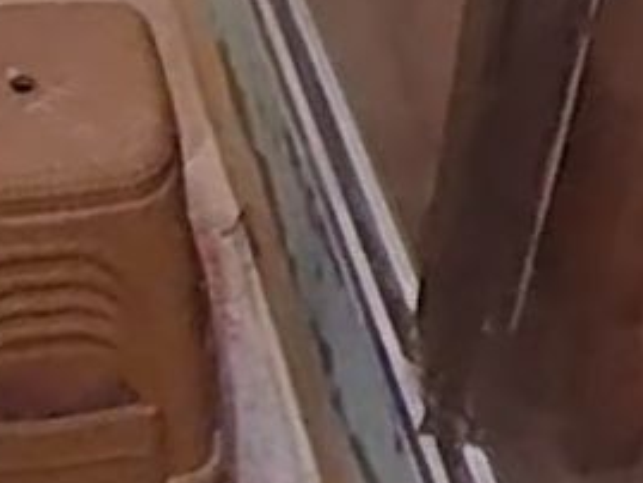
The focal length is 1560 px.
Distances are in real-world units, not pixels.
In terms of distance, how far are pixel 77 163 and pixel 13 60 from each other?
4.88 inches

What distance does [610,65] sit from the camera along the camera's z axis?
1.286m

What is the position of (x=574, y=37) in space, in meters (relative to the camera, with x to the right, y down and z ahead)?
(0.166, -0.134, 1.025)

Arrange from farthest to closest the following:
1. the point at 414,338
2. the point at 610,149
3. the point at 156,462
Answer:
the point at 156,462, the point at 414,338, the point at 610,149

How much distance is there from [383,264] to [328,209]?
11.6 centimetres

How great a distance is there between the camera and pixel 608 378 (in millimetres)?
1601

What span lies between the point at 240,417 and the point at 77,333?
1.397 feet

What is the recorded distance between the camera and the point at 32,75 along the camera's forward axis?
142.0 cm

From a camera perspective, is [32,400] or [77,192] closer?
[77,192]

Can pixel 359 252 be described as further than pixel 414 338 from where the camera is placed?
Yes

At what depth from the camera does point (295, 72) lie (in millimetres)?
1774

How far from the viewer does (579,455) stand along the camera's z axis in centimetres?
168.2

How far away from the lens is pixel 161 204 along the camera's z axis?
4.609 feet

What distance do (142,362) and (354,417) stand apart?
284mm

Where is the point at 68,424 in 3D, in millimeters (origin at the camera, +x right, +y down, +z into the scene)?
(-249, 179, 1541)

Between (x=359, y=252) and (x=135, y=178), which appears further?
(x=359, y=252)

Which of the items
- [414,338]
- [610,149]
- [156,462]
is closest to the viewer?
[610,149]

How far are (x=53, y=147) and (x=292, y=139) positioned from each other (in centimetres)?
43.7

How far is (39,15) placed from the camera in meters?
1.464

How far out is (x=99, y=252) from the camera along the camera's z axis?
4.645ft

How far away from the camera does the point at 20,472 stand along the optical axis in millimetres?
1571

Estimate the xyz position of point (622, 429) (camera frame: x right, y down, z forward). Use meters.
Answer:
(0.321, 0.199, 1.686)

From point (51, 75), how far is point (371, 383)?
49.4cm
